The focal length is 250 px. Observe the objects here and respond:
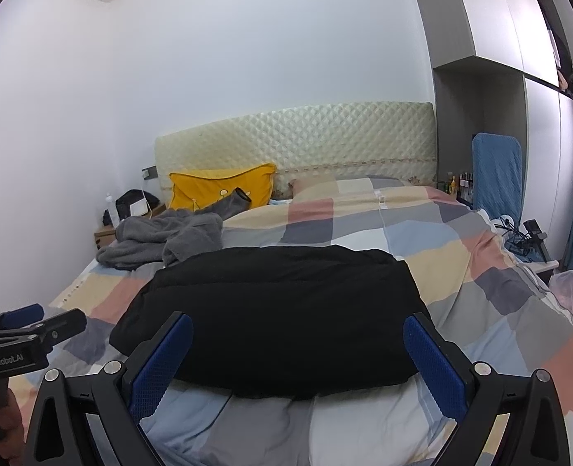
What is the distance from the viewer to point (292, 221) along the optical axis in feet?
3.259

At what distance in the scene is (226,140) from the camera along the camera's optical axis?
53.56 inches

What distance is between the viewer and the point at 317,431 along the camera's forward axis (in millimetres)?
278

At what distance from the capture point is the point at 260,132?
4.371 feet

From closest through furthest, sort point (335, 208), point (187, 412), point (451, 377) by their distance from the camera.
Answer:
point (451, 377)
point (187, 412)
point (335, 208)

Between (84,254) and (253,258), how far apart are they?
1.477 m

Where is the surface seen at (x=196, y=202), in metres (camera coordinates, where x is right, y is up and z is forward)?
(-0.492, 0.167, 1.314)

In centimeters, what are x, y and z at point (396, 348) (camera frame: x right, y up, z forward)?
(14.6, -15.4, 29.1)

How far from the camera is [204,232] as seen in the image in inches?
34.22

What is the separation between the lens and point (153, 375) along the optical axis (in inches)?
2.88

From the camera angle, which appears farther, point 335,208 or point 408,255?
point 335,208

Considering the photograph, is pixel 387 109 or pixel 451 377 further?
pixel 387 109

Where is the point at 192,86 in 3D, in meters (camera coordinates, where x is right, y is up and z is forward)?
(-0.600, 0.926, 1.325)

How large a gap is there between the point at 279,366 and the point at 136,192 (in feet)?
5.704

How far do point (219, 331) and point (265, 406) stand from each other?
138 mm

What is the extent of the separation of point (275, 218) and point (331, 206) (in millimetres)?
232

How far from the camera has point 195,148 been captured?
1389mm

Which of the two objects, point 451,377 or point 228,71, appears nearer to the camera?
point 451,377

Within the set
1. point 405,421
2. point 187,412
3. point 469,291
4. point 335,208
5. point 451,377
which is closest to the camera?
point 451,377

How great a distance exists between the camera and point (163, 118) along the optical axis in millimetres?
1421

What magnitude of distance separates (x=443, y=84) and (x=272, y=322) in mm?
1559

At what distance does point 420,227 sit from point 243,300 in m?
0.660

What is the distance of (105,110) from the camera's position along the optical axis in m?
1.378
